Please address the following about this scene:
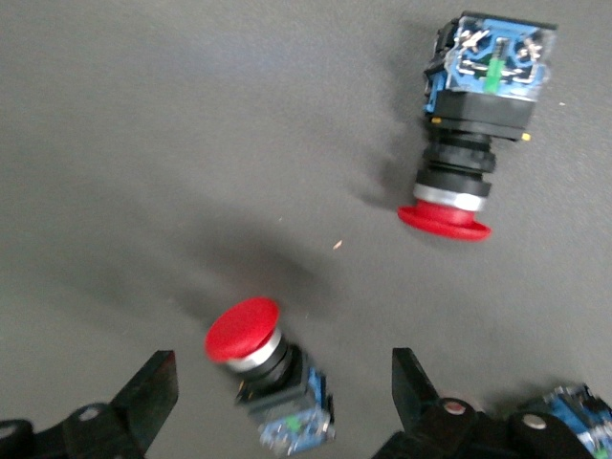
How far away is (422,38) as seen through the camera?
0.488 feet

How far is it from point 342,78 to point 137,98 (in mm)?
88

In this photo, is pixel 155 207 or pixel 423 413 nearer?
pixel 423 413

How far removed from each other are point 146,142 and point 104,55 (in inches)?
1.47

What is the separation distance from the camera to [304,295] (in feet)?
0.619

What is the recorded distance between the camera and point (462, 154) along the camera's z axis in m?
0.135

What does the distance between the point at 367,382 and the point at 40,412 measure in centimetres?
19.4

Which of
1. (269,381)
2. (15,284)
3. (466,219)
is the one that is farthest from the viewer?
(15,284)

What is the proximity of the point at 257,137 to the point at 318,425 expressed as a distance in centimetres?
13.2

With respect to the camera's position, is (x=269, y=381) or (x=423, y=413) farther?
(x=269, y=381)

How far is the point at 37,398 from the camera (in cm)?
21.5

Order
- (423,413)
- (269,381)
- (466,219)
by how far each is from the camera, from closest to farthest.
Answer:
1. (423,413)
2. (466,219)
3. (269,381)

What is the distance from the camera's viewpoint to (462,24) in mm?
124

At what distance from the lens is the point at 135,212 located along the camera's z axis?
176mm

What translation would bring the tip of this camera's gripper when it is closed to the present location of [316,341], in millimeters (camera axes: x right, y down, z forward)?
(15, -5, 33)

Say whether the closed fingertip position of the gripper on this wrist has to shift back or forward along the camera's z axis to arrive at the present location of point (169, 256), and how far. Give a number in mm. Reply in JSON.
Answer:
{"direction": "forward", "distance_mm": 19}

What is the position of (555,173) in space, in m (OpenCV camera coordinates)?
(0.111, -0.027, 0.166)

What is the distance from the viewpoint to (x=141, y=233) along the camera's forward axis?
179mm

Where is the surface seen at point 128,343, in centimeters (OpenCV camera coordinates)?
(-9.8, 6.0, 20.1)

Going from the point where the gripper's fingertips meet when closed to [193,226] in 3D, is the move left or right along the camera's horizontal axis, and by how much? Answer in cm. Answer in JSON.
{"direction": "left", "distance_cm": 4.5}

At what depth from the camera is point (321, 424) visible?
0.547 ft

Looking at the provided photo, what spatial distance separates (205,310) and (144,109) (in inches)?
3.97

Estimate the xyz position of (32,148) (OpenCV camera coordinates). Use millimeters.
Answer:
(-125, -39, 167)

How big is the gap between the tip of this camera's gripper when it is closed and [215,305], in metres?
0.053

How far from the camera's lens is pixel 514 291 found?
0.186m

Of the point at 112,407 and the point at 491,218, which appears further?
the point at 491,218

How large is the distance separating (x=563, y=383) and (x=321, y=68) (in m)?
0.210
